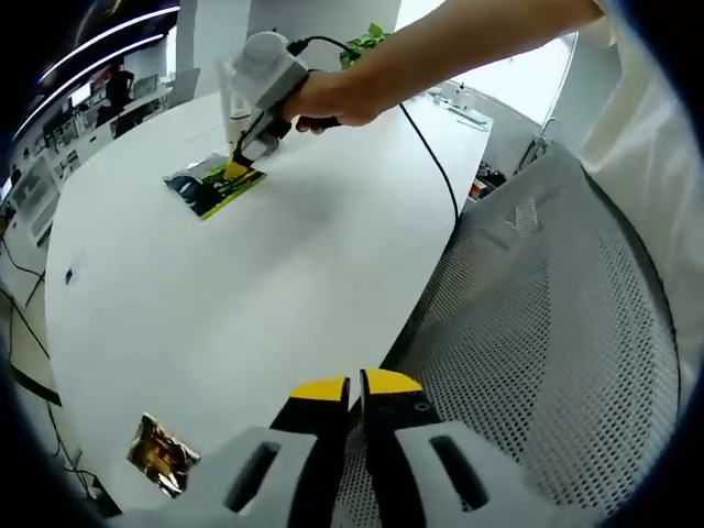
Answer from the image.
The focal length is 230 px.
- Checking: how far is the point at x=490, y=106 from the point at x=289, y=268, in centimetres? Roughly is fine. Just the number.
= 232
- Find the distance between the point at x=418, y=88 and the camera. Answer in centimetres. Roughly is fine. Just the number.
= 16
- Depth-wise, the point at x=275, y=384 or the point at x=330, y=392: which comes first?
= point at x=330, y=392
- The desk at x=274, y=275 is how far from the camera, in centimetres? Roughly is fine. Just the number.
= 21
- Which object has the greater depth, the point at x=505, y=393 or the point at x=490, y=106?
= point at x=490, y=106
